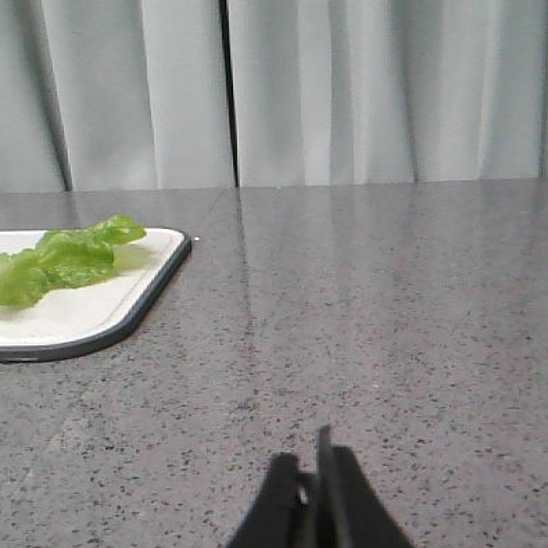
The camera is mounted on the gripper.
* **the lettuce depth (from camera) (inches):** 19.0
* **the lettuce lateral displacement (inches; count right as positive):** -6.5
